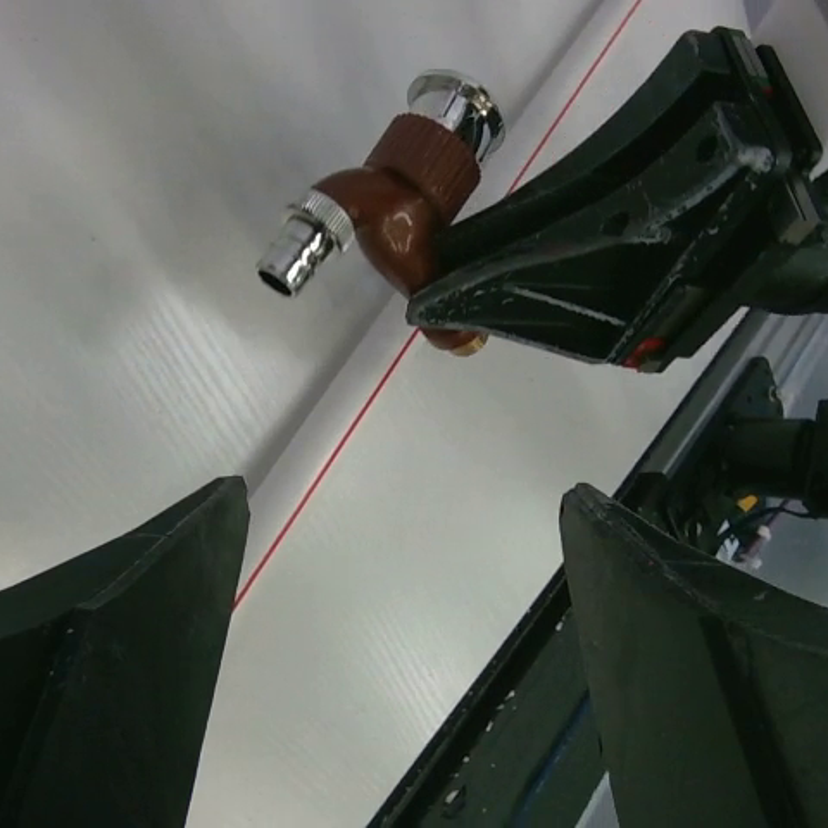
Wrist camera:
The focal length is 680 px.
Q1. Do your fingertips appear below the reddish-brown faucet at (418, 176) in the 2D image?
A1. yes

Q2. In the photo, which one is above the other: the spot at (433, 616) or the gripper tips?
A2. the gripper tips

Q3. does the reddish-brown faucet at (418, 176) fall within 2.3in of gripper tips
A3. no

